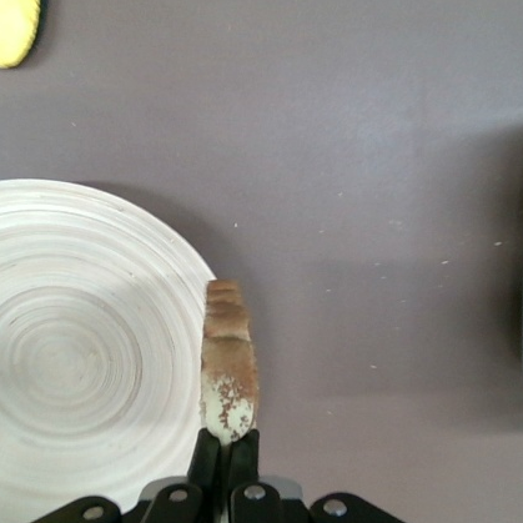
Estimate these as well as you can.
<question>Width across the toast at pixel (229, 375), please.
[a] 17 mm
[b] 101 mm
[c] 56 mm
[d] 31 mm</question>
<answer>[a] 17 mm</answer>
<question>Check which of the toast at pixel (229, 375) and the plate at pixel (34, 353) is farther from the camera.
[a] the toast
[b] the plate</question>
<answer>[b] the plate</answer>
